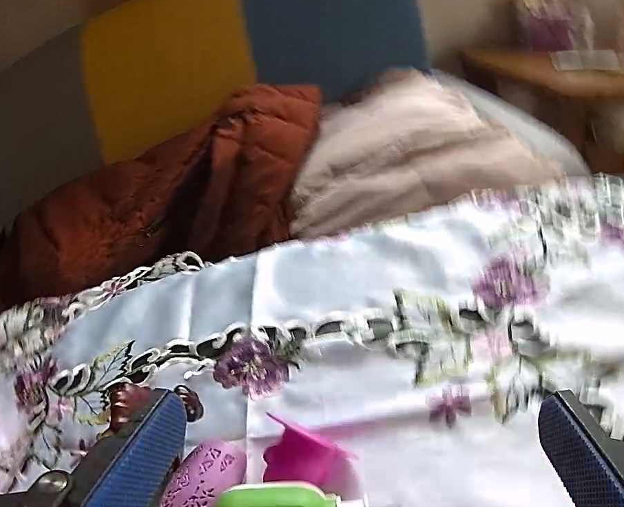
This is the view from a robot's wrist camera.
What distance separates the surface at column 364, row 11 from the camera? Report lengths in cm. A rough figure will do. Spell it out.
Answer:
seventy-nine centimetres
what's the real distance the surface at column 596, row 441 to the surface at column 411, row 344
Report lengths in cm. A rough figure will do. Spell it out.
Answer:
twenty-two centimetres
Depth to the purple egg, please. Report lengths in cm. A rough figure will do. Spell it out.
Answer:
twenty-one centimetres
